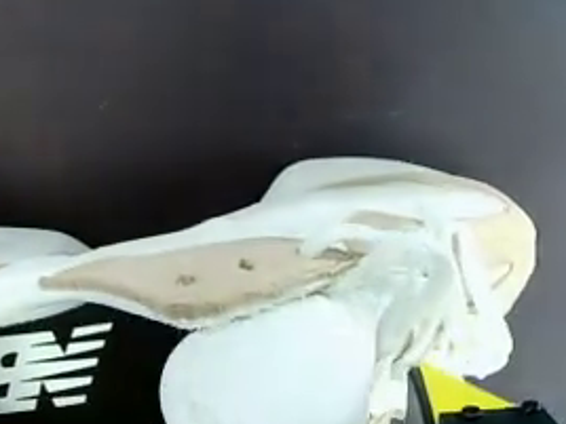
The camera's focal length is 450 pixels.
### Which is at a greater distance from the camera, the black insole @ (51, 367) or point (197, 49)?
Point (197, 49).

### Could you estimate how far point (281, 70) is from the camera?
Around 0.205 m.

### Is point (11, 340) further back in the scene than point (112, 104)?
No.

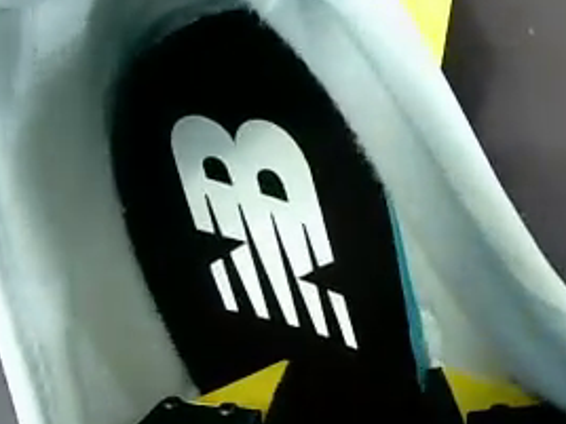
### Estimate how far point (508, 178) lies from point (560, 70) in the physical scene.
Around 0.041 m.

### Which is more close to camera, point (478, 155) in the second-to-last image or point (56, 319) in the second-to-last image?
Point (56, 319) in the second-to-last image.

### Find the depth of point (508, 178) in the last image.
Around 0.123 m.

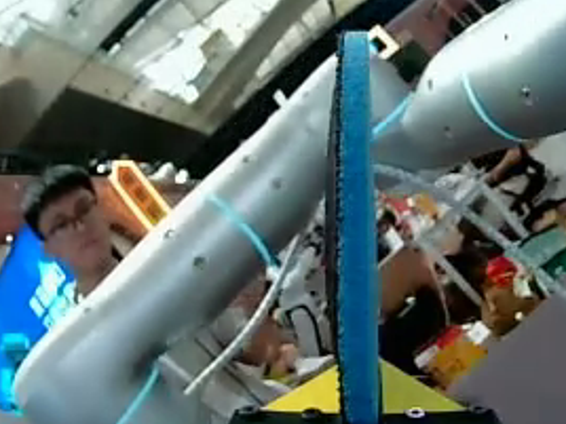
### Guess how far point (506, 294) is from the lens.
Around 2.087 m.

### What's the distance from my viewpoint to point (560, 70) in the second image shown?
Around 0.117 m.

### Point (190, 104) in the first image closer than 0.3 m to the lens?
Yes.

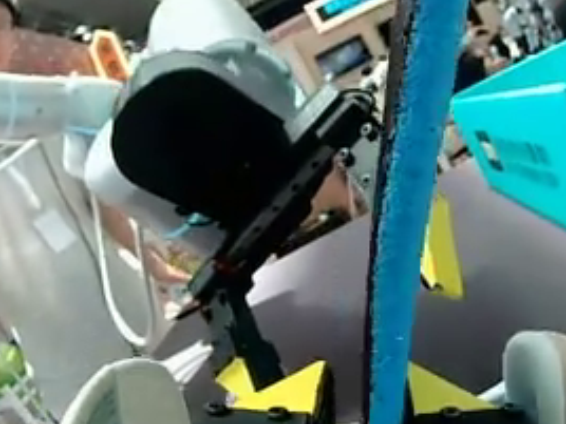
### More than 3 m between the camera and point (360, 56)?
Yes.

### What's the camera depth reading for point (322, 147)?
Around 0.206 m.

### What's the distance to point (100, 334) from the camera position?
Around 0.926 m.

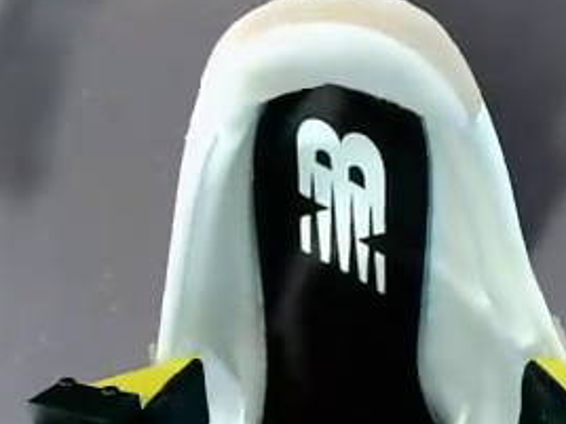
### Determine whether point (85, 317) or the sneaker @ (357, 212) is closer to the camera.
The sneaker @ (357, 212).

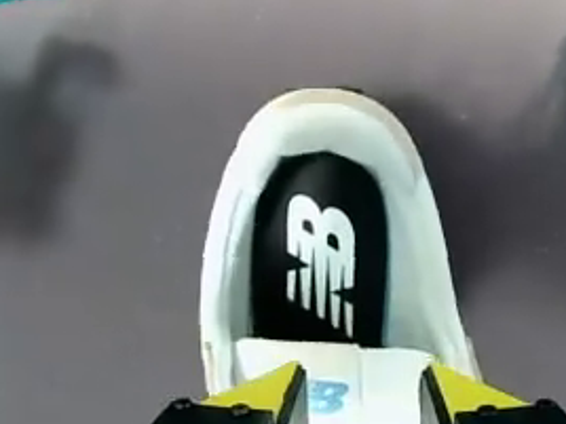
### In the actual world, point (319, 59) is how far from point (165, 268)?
Around 0.142 m.

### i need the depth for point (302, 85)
Around 0.239 m.

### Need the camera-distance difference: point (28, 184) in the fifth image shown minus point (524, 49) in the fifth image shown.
Around 0.041 m.

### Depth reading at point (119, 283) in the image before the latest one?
Around 0.208 m.

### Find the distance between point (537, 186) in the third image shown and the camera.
Around 2.609 m.

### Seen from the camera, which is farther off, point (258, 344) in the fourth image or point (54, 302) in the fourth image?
Point (54, 302) in the fourth image.

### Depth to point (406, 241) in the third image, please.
Around 2.655 m.

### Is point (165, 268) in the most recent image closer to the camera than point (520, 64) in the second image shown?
No.

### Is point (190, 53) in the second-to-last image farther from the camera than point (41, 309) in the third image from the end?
No.

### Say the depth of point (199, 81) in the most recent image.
Around 0.242 m.

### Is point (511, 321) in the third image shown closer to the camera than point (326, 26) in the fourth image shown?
Yes.

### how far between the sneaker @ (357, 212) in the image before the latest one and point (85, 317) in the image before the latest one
Around 0.157 m.

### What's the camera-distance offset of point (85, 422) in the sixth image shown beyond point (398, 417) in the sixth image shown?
Around 0.105 m.

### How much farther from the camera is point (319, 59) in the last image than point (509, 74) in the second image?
0.119 m.

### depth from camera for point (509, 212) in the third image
Around 2.423 m.

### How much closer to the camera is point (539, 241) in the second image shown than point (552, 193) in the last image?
0.103 m.

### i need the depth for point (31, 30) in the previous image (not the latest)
Around 0.198 m.

